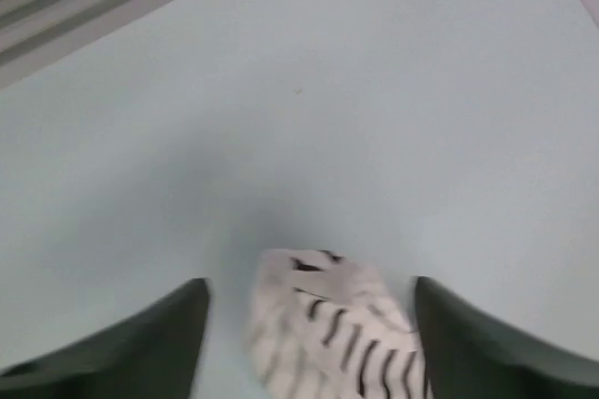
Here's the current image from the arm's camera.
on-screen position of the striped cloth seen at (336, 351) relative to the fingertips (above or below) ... below
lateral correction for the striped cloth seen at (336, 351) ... right
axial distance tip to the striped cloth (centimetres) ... 5
